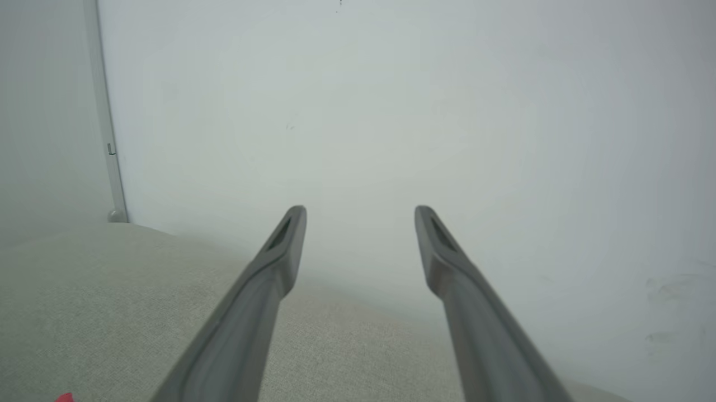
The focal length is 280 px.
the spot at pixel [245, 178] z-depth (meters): 0.685
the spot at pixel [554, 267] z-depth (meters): 0.467
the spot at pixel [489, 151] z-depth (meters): 0.466
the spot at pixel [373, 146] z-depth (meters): 0.541
